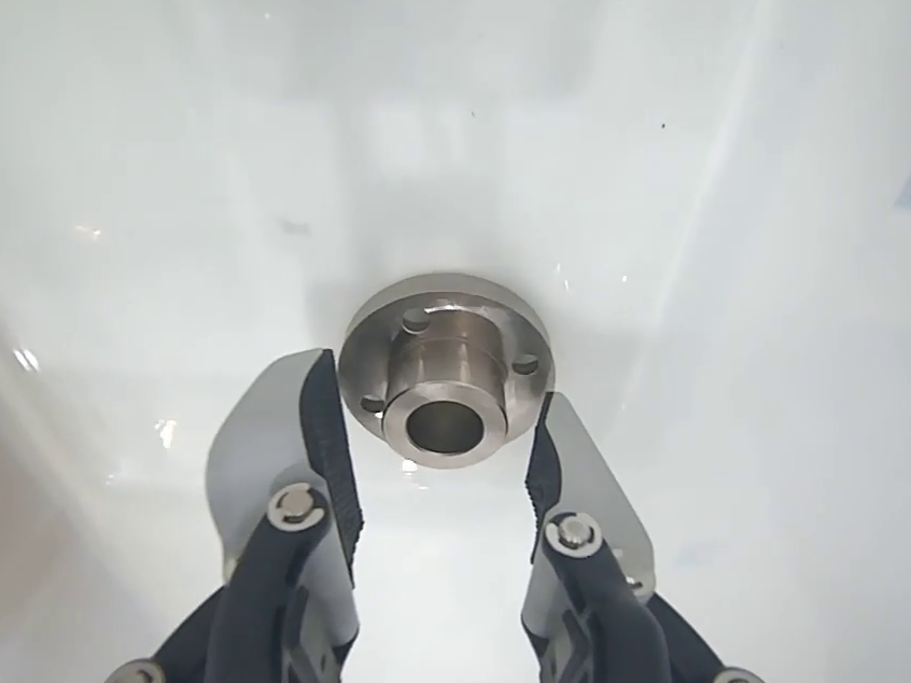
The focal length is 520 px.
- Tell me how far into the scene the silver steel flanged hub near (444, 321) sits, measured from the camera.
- 12.1 centimetres
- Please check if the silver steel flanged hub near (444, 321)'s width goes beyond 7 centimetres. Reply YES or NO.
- NO
